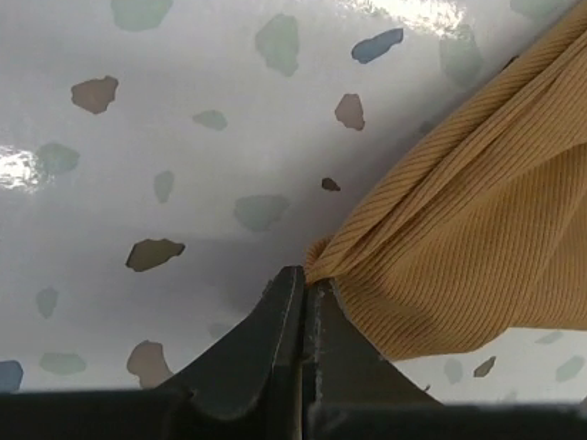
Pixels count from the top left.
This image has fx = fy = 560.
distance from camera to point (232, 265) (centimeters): 16.2
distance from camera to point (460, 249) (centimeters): 16.0
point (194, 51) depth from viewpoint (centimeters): 13.9
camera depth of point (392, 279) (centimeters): 15.9
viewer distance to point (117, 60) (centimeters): 13.5
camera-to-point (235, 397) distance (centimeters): 7.1
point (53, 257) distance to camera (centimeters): 14.8
